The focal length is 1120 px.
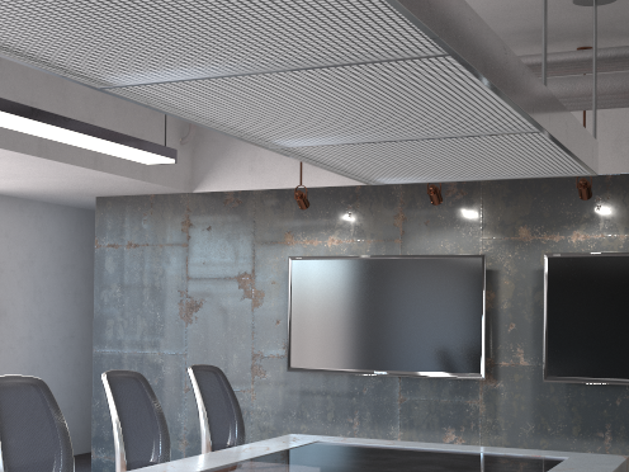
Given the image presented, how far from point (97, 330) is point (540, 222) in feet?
13.2

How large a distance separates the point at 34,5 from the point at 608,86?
4.56 metres

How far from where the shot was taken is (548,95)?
17.1 feet

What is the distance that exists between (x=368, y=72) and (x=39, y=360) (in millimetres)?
7546

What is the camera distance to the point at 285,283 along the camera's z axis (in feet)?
31.2

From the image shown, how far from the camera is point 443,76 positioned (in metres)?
4.12

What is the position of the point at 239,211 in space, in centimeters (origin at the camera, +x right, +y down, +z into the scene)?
(-65, -21, 970)

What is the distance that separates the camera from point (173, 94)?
440 cm

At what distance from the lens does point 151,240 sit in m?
9.99

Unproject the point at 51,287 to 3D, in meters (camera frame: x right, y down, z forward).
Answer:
(-2.62, 0.51, 11.01)

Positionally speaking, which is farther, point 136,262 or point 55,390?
point 55,390

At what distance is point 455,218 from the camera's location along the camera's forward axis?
9.03m

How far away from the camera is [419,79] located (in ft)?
13.7

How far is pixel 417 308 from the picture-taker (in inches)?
353

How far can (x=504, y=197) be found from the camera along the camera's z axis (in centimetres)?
891

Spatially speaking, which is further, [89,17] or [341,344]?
[341,344]

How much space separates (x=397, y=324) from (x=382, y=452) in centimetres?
309

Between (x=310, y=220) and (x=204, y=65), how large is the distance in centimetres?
560

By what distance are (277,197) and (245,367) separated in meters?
1.47

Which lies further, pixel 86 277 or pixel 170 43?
pixel 86 277

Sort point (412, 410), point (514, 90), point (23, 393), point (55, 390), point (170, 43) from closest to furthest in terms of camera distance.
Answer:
point (170, 43), point (514, 90), point (23, 393), point (412, 410), point (55, 390)

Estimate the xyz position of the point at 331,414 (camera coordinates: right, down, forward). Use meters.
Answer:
(0.14, 1.47, 9.27)

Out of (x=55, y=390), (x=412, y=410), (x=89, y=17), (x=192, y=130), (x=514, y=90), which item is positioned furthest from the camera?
(x=55, y=390)
